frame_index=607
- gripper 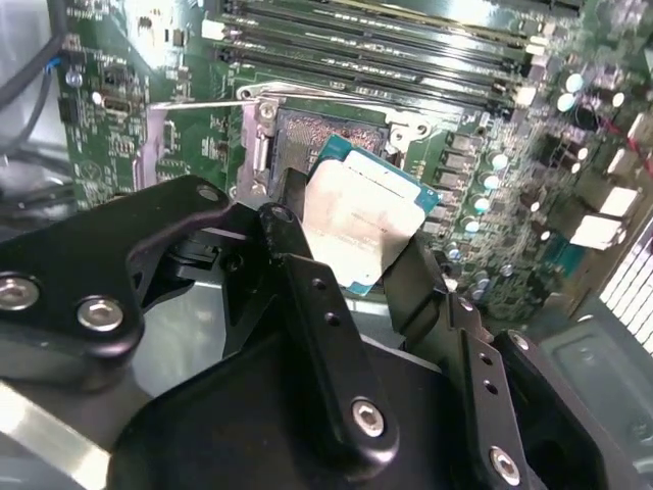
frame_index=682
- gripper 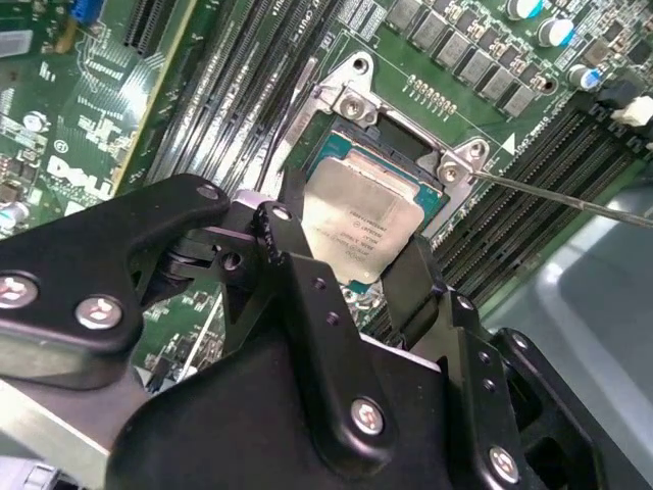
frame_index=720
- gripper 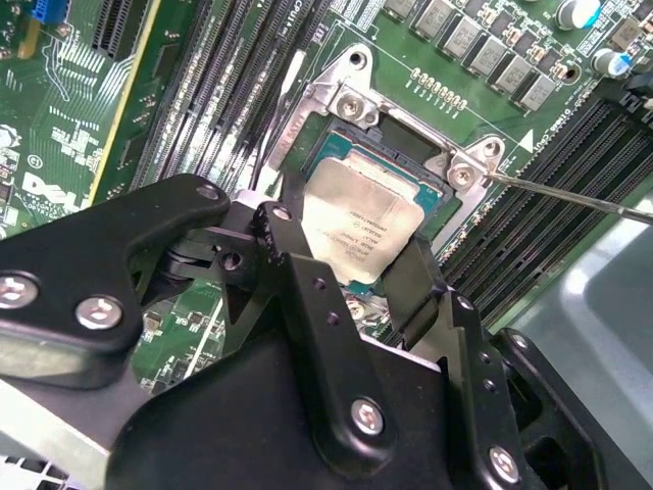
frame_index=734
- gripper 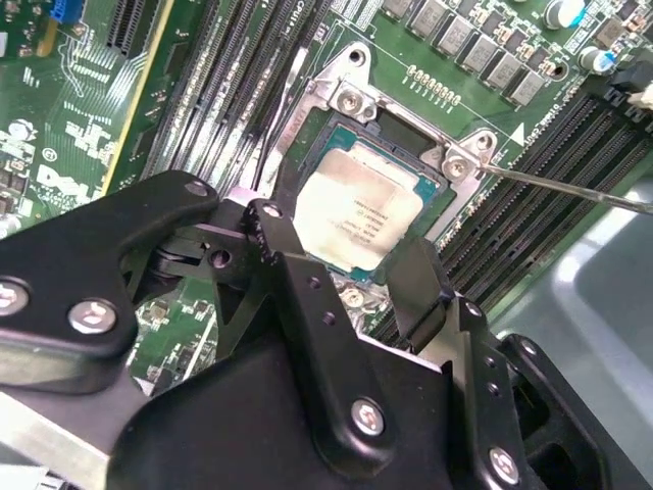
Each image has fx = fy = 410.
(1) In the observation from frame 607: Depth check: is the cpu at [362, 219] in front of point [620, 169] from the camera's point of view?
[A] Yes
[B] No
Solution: [A]
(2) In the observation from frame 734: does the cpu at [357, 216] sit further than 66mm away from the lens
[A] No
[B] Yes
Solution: [B]
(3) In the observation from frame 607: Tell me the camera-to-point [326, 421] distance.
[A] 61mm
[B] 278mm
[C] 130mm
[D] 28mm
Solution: [A]
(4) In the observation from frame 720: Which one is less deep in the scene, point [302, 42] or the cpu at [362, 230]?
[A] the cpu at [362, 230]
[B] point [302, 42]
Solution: [B]
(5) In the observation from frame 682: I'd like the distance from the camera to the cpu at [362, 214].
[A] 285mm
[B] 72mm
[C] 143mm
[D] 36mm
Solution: [C]
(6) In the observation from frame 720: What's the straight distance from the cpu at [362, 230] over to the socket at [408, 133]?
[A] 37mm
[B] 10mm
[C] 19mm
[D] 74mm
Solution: [A]
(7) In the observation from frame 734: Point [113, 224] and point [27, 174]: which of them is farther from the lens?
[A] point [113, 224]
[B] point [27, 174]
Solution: [B]
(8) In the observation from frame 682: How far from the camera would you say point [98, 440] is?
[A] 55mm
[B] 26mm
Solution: [A]
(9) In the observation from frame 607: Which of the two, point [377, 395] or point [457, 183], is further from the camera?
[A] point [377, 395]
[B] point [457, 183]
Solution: [B]
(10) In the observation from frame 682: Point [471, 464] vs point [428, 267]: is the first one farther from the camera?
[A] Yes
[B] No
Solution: [B]
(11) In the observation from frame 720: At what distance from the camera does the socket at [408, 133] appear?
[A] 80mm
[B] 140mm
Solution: [B]
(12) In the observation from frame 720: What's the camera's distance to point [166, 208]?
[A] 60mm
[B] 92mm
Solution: [B]
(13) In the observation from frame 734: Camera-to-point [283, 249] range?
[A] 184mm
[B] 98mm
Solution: [B]
